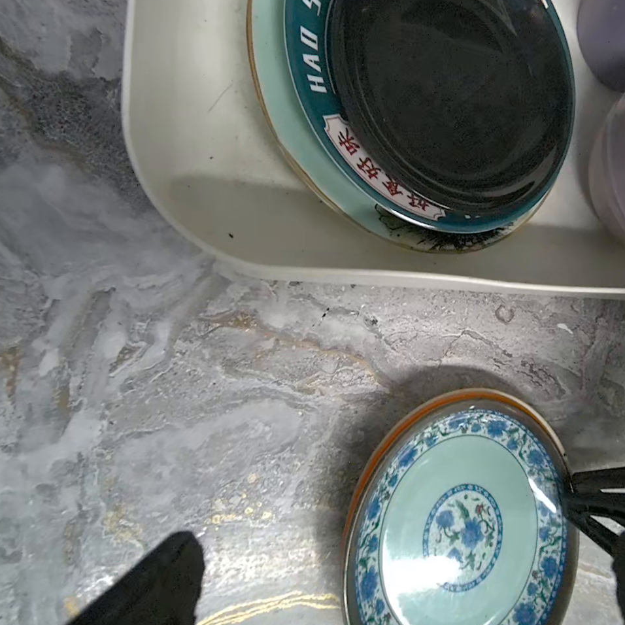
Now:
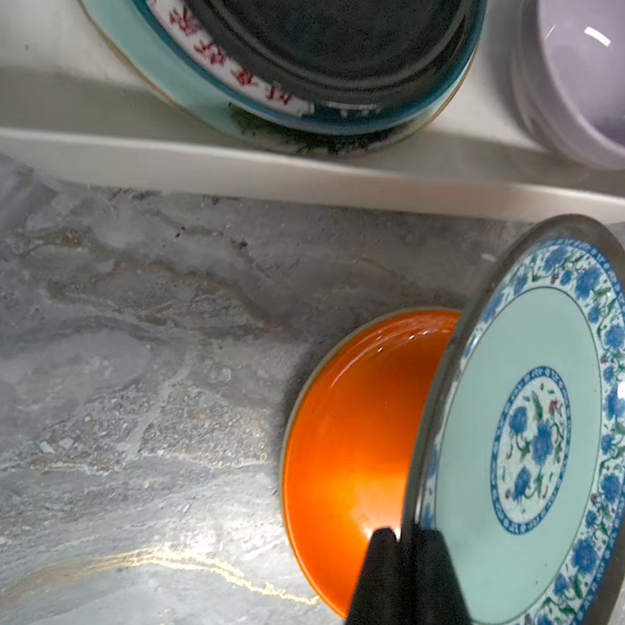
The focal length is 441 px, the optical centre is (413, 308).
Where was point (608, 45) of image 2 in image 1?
out of view
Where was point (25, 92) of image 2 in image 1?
[210, 197]
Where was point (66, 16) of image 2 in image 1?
[241, 131]
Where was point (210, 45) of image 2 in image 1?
[367, 161]
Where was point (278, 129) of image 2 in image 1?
[415, 228]
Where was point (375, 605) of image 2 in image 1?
on the gripper
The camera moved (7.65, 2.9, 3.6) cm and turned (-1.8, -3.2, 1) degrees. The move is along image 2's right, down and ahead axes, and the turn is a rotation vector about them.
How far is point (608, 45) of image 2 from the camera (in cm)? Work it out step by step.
Match in image 1: out of view, so can't triangulate
Depth ≈ 25.8 cm
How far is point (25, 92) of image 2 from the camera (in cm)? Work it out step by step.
Match in image 1: (210, 197)
Lens distortion: small, but non-square pixels can throw off triangulation
Depth ≈ 18.9 cm
